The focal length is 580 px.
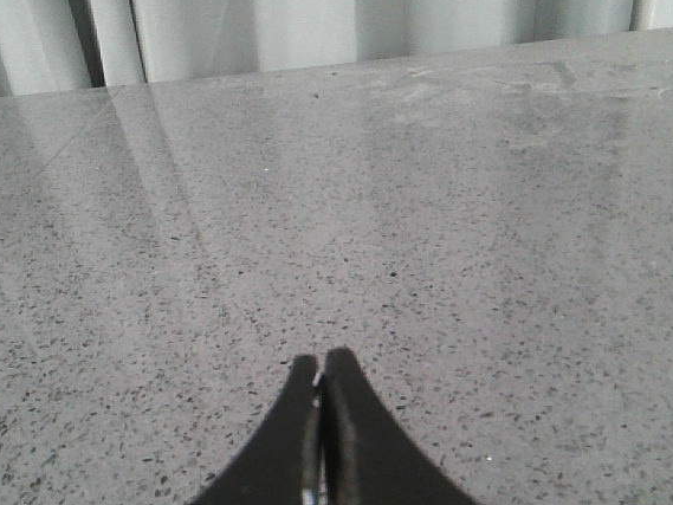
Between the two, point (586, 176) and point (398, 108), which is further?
point (398, 108)

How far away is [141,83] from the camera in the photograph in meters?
0.627

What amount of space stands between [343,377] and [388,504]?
3.4 centimetres

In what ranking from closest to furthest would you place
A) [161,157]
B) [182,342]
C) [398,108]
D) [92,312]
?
1. [182,342]
2. [92,312]
3. [161,157]
4. [398,108]

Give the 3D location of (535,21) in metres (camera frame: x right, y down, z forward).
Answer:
(0.219, -0.255, 0.648)

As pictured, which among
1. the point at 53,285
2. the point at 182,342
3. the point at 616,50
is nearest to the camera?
the point at 182,342

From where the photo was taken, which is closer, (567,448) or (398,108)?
(567,448)

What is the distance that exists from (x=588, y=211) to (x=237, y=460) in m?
0.274

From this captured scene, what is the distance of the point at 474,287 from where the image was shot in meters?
0.257

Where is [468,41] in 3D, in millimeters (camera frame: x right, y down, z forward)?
(144, -229, 635)

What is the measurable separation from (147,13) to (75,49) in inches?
3.65

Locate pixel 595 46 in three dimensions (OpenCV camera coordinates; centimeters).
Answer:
(25.7, -20.5, 58.5)

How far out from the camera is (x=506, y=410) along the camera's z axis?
19.7cm

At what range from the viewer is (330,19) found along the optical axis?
1.999 feet

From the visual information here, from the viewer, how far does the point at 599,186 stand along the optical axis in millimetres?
329

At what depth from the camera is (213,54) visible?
2.058 ft

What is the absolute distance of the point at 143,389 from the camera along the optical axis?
0.720 feet

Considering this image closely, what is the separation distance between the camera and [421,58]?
24.16 inches

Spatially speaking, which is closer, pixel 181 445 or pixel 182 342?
pixel 181 445

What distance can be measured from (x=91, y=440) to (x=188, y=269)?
0.352ft

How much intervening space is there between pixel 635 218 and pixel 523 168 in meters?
0.080

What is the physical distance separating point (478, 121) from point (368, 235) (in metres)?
0.184

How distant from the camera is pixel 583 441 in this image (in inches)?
7.24
